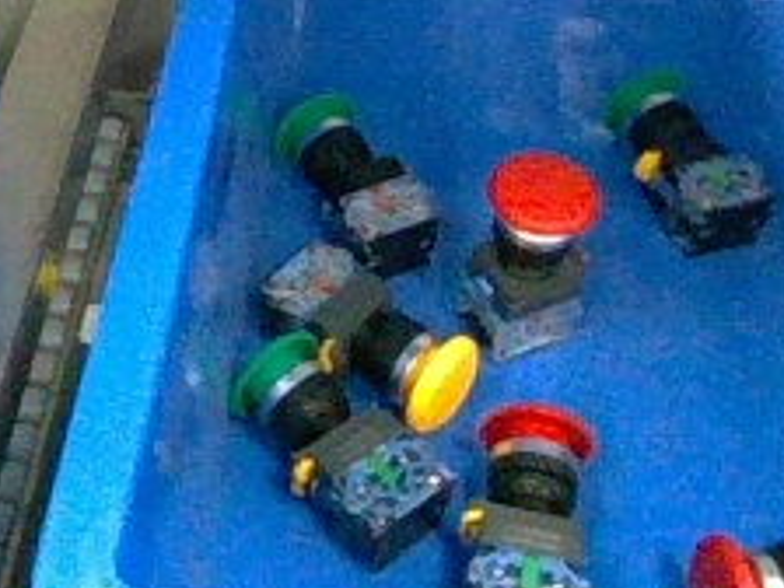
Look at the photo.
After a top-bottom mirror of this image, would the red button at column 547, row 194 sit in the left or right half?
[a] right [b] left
a
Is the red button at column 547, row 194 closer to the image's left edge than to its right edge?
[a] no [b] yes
a
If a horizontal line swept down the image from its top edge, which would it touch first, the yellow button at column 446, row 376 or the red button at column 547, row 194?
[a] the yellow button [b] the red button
b
